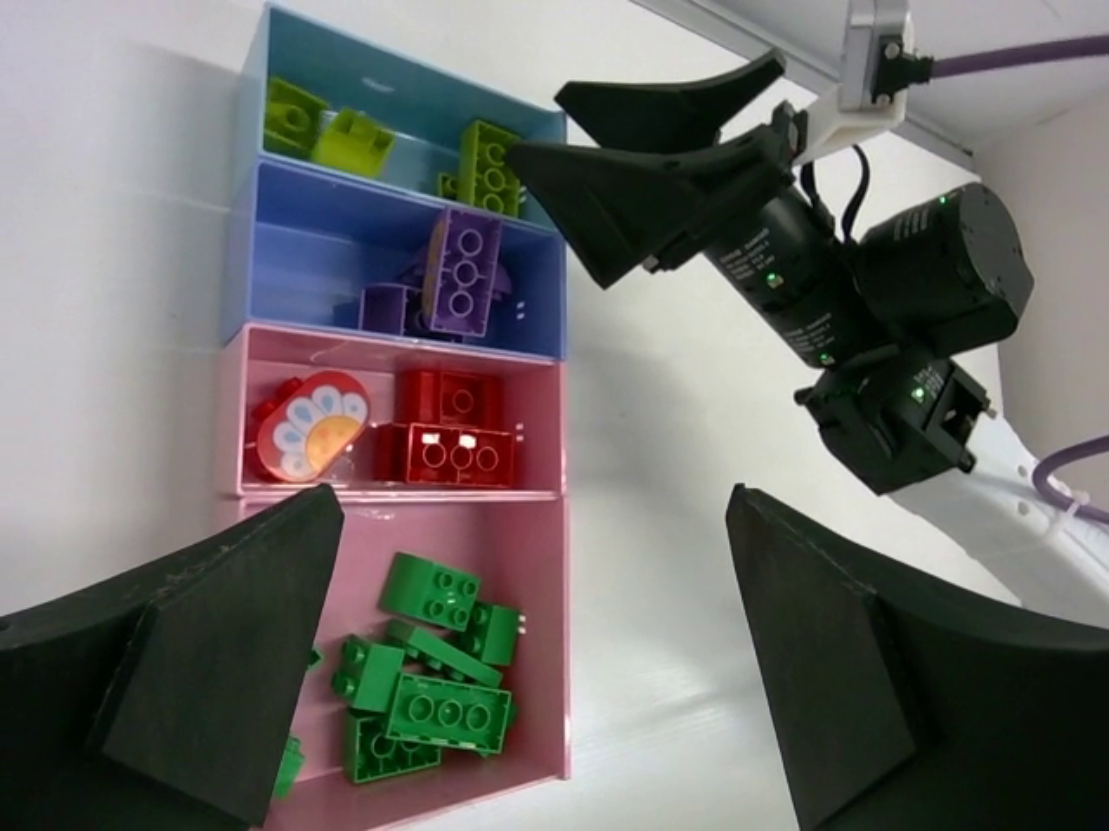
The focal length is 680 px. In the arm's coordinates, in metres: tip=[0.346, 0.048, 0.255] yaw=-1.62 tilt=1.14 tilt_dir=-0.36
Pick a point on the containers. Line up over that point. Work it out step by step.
Containers: at (243, 260)
Where the gripper would land: (279, 524)
Error right in the picture ≈ -0.036 m
Error up in the picture ≈ 0.115 m
Picture right, in the arm's axes = (cos(yaw), sin(yaw)) = (cos(-1.62), sin(-1.62)) = (-0.049, -0.999)
Picture up, in the arm's axes = (-sin(yaw), cos(yaw)) = (0.999, -0.049)
Move = error right * picture right + error up * picture up = -0.036 * (-0.049, -0.999) + 0.115 * (0.999, -0.049) = (0.117, 0.030) m
Target = tip + move = (0.346, 0.048) + (0.117, 0.030) = (0.463, 0.078) m
Distance to move = sqrt(0.117^2 + 0.030^2) = 0.121 m
Lined up already (within 0.02 m)? 0.121 >= 0.02, so no
